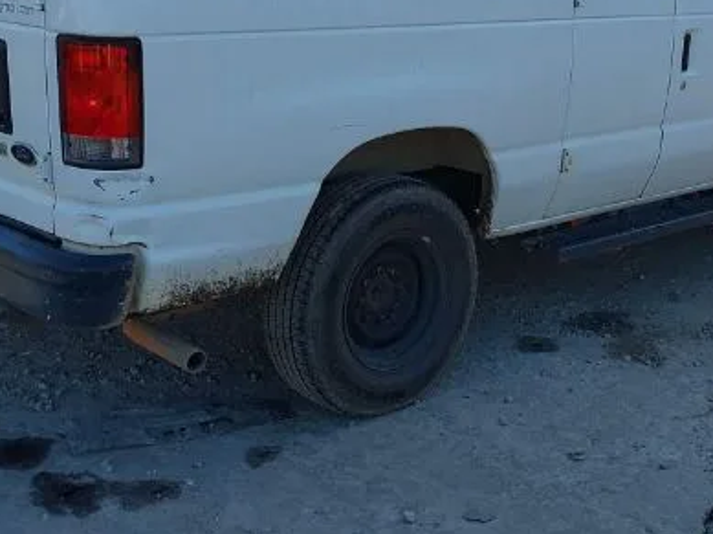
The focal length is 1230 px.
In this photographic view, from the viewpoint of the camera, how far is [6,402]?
4.49 meters

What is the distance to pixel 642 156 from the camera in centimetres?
502

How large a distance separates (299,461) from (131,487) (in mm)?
538

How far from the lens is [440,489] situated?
3912mm

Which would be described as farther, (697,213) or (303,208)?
(697,213)

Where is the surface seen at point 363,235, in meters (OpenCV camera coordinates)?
(0.03, -0.11, 4.11)

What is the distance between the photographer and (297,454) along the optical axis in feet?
13.6

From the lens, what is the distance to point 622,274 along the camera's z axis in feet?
19.5

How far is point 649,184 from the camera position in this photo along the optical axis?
17.0ft

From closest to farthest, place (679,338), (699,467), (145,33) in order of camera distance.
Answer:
(145,33), (699,467), (679,338)

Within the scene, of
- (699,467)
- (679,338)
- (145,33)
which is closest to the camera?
(145,33)

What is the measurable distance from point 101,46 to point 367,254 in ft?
3.97

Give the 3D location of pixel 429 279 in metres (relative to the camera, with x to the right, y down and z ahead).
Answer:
(0.26, 0.04, 4.45)

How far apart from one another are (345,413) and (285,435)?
224 mm

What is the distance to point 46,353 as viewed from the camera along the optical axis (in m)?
4.88

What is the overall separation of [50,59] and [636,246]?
3.75m

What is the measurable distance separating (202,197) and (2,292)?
0.68 meters

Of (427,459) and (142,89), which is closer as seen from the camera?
(142,89)

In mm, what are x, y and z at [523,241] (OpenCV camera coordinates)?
(673, -104, 4955)

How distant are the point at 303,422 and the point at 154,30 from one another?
1570 millimetres

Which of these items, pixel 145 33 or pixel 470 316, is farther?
pixel 470 316

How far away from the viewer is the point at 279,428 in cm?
432

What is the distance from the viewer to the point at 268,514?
3757 millimetres
